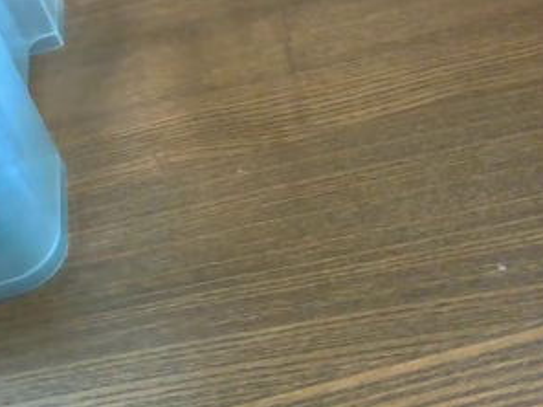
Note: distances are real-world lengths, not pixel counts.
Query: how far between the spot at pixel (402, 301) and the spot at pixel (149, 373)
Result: 98 mm.
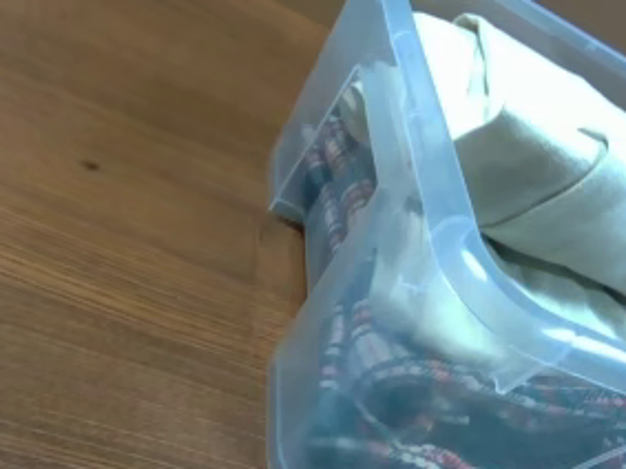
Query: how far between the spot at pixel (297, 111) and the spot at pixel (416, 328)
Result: 218 mm.
